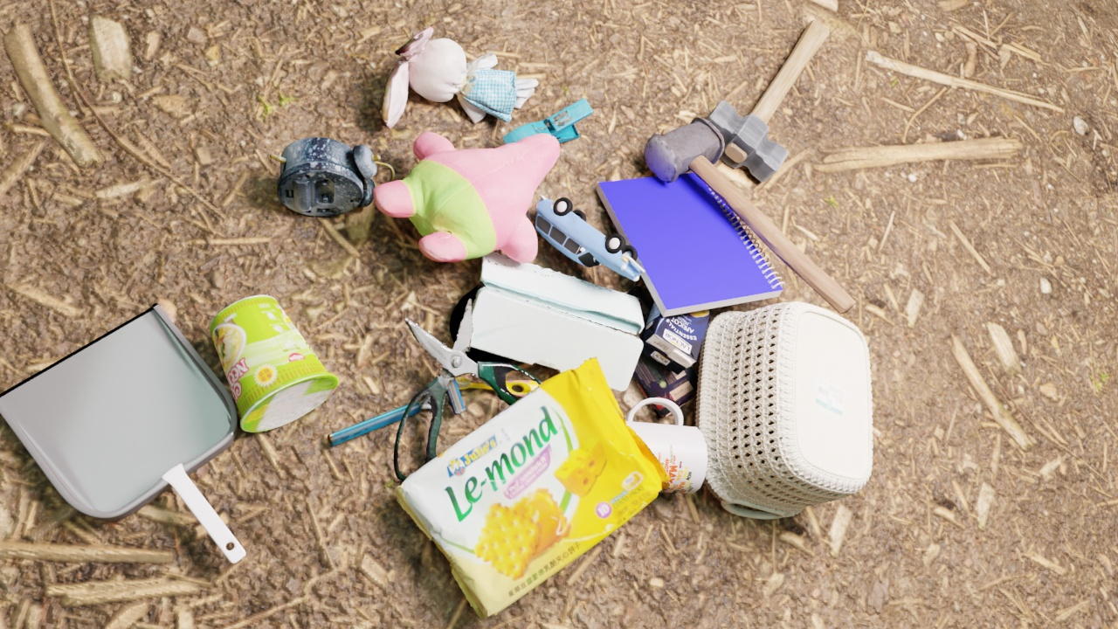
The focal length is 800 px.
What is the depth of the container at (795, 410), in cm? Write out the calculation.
Opposite edges: (784, 302), (784, 517)
Real span across the view ≈ 24.7 cm
Span in the image = 517 − 302 = 215 px
Depth = focal length × real span / span in the image = 800 × 24.7 / 215 = 91.9 cm
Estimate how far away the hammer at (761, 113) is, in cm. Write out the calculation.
Opposite edges: (819, 20), (746, 187)
Real span across the view ≈ 26.4 cm
Span in the image = √((819 − 746)² + (187 − 20)²) = 182 px
Depth = focal length × real span / span in the image = 800 × 26.4 / 182 = 116.0 cm
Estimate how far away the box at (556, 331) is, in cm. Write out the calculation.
Opposite edges: (475, 298), (643, 347)
Real span across the view ≈ 19.8 cm
Span in the image = √((643 − 475)² + (347 − 298)²) = 175 px
Depth = focal length × real span / span in the image = 800 × 19.8 / 175 = 90.5 cm
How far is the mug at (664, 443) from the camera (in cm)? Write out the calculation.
Opposite edges: (646, 398), (699, 489)
Real span across the view ≈ 11.7 cm
Span in the image = √((699 − 646)² + (489 − 398)²) = 105 px
Depth = focal length × real span / span in the image = 800 × 11.7 / 105 = 89.1 cm
